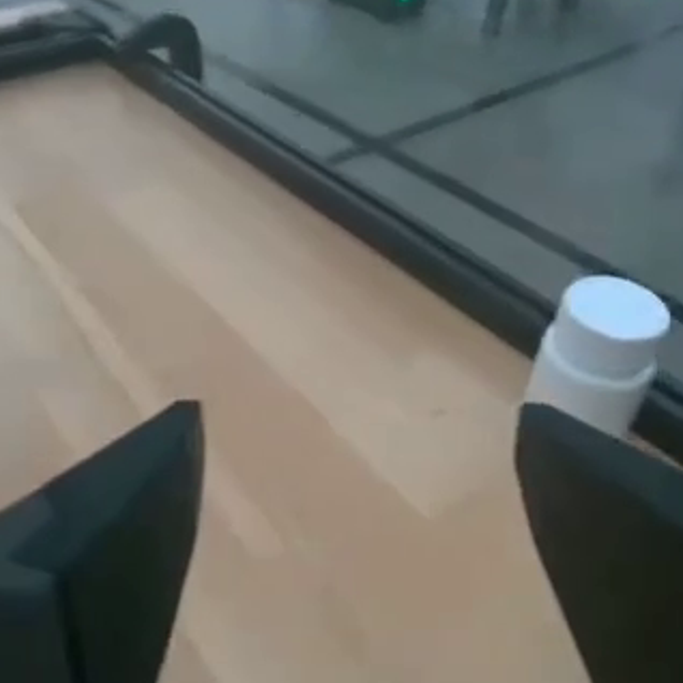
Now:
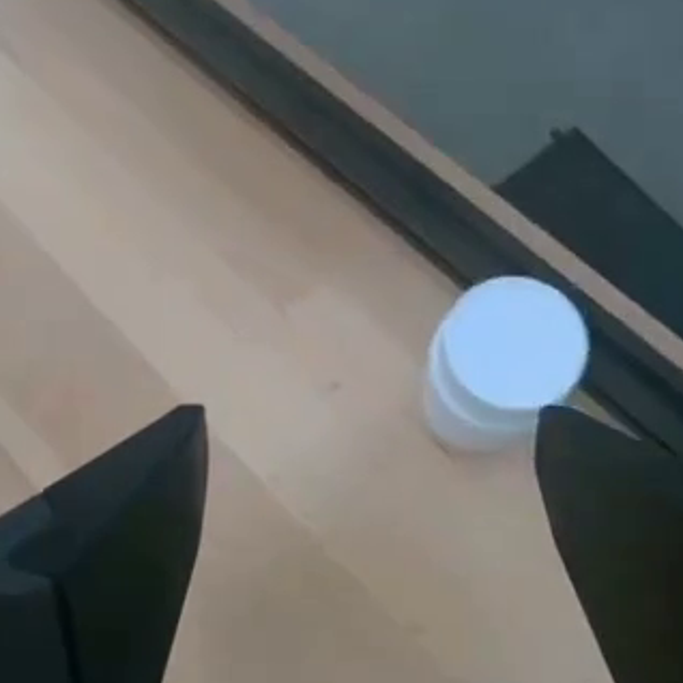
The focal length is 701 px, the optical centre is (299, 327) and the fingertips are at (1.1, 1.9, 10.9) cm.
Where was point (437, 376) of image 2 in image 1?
[552, 351]
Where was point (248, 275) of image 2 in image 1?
[370, 340]
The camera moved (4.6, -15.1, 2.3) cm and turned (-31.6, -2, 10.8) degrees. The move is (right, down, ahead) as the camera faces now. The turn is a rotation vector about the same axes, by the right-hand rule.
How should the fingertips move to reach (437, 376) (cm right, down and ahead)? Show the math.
Match in image 1: (552, 351)
Lens distortion: small
With the camera's turn undone = (552, 351) rotated by (31.6, 2, -10.8) degrees = (586, -138)
Shift in y = -138 - 376 = -514 px
Pixels from centre = -138 - 327 = -465 px
Depth = (focal length · move down - pixels from centre · move ahead) / shift = (701 · (-15.1) - (-465) · 2.3) / (-514) = (-10585.1 - (-1069.5)) / (-514) = -9515.6 / (-514) = 18.5 cm
Right of the camera = (x - centre x) · depth / focal length = (437 - 299) · 18.5 / 701 = 3.6 cm
Down from the camera = (y - centre y) · depth / focal length = (376 - 327) · 18.5 / 701 = 1.3 cm
From the fingertips = (right, down, depth) - fingertips = (3.6, 1.3, 18.5) - (1.1, 1.9, 10.9) = (2.5, -0.6, 7.6) cm
If I closed now, would that point be between the fingertips? no
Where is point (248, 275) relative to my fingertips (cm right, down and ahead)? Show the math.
Match in image 1: (370, 340)
Lens distortion: small
With the camera's turn undone = (370, 340) rotated by (31.6, 2, -10.8) degrees = (369, -105)
Shift in y = -105 - 275 = -380 px
Pixels from centre = -105 - 327 = -432 px
Depth = (focal length · move down - pixels from centre · move ahead) / shift = (701 · (-15.1) - (-432) · 2.3) / (-380) = (-10585.1 - (-993.6)) / (-380) = -9591.5 / (-380) = 25.2 cm
Right of the camera = (x - centre x) · depth / focal length = (248 - 299) · 25.2 / 701 = -1.8 cm
Down from the camera = (y - centre y) · depth / focal length = (275 - 327) · 25.2 / 701 = -1.9 cm
From the fingertips = (right, down, depth) - fingertips = (-1.8, -1.9, 25.2) - (1.1, 1.9, 10.9) = (-2.9, -3.8, 14.3) cm
If I closed now, would that point be between the fingertips? no
